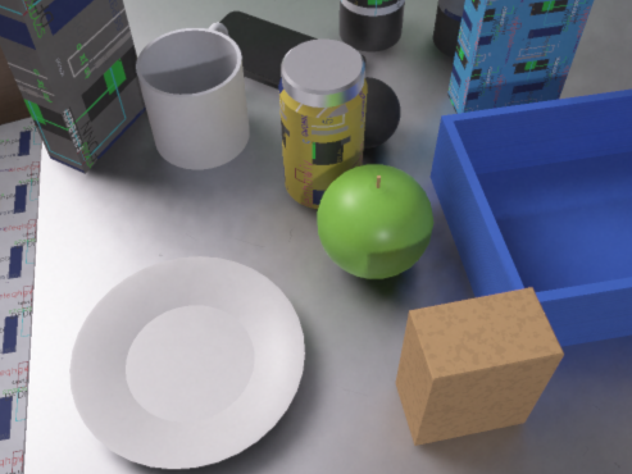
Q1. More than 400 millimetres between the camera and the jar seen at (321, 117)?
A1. Yes.

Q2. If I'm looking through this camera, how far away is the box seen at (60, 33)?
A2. 500 millimetres.

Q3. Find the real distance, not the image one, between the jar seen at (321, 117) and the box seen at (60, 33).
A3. 194 millimetres.

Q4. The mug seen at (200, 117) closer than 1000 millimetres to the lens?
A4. Yes.

